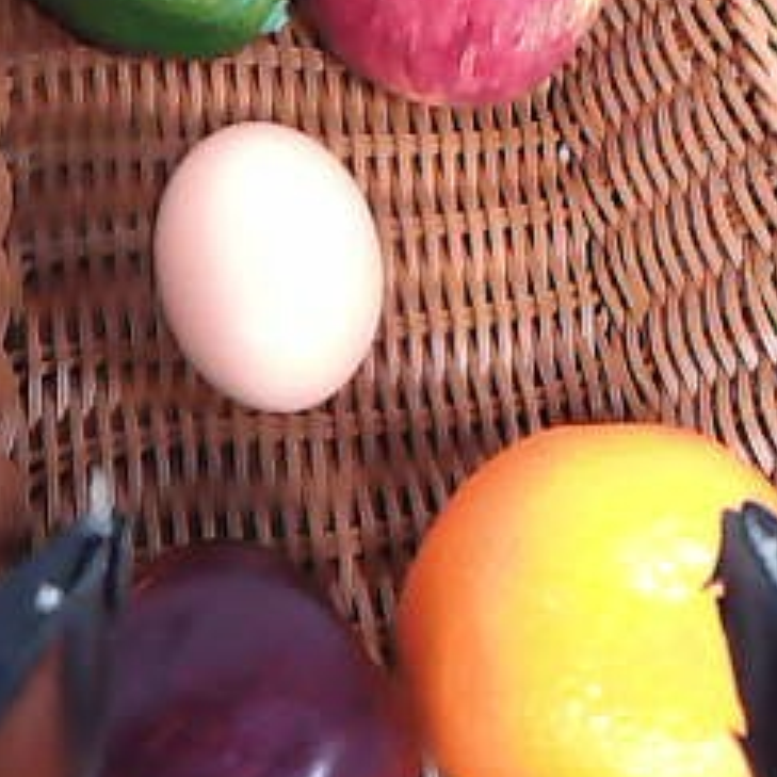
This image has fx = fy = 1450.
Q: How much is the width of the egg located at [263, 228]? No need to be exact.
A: 44 mm
